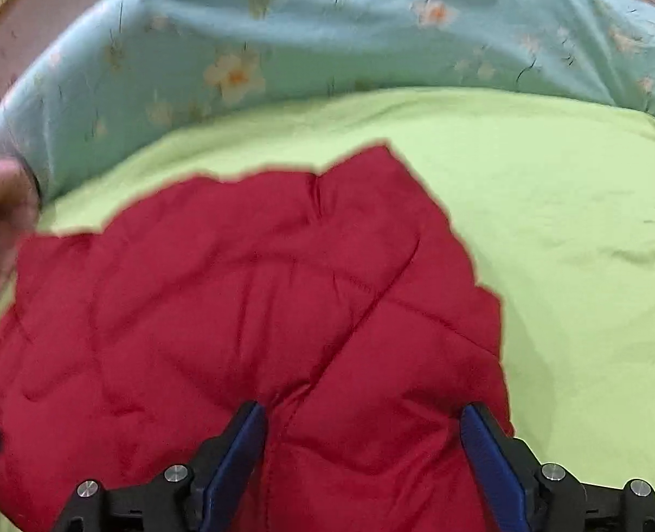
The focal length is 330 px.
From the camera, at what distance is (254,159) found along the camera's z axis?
474 mm

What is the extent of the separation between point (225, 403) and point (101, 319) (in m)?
0.097

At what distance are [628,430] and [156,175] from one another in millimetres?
663

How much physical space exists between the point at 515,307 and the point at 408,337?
0.129 m

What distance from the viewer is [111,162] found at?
560 millimetres

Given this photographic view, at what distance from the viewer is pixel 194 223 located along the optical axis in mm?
195

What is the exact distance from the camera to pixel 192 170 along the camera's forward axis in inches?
19.49

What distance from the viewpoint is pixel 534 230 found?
9.84 inches

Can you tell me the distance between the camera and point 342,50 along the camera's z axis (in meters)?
0.437

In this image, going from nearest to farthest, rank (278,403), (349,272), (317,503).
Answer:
(317,503) < (278,403) < (349,272)

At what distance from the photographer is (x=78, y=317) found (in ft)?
0.520

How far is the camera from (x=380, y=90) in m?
0.481

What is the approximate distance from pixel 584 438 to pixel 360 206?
179 mm

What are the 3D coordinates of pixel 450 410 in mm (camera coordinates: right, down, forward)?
(43, 49, 102)

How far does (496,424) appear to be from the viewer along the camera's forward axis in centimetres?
8.4

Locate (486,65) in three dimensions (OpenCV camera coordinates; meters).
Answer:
(0.245, -0.343, 0.434)

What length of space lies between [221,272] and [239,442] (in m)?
0.091

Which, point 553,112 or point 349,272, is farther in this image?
point 553,112

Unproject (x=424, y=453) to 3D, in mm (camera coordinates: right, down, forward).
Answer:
(31, 59, 92)

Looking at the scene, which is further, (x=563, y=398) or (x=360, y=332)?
(x=563, y=398)

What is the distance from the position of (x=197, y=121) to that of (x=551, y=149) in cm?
55.1

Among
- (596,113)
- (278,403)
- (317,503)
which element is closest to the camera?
(317,503)

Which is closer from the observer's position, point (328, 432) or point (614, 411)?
point (328, 432)
